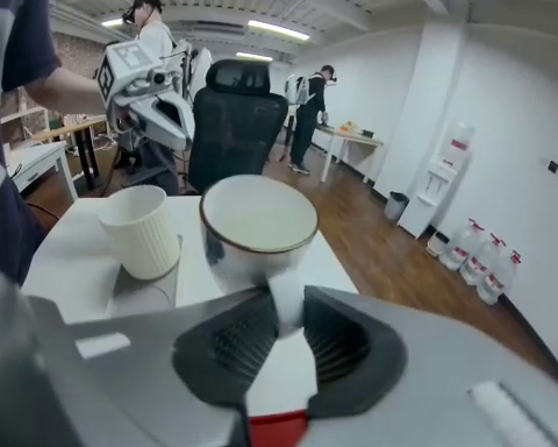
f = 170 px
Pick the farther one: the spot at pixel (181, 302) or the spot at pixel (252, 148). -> The spot at pixel (252, 148)
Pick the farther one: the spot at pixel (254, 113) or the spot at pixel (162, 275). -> The spot at pixel (254, 113)
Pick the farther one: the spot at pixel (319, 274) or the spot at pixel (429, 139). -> The spot at pixel (429, 139)
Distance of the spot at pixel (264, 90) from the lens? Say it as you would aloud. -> Sixty-one centimetres
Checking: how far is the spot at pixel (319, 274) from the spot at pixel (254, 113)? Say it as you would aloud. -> Sixty-eight centimetres
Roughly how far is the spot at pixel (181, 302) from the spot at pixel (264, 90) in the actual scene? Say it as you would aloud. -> Seventy-seven centimetres
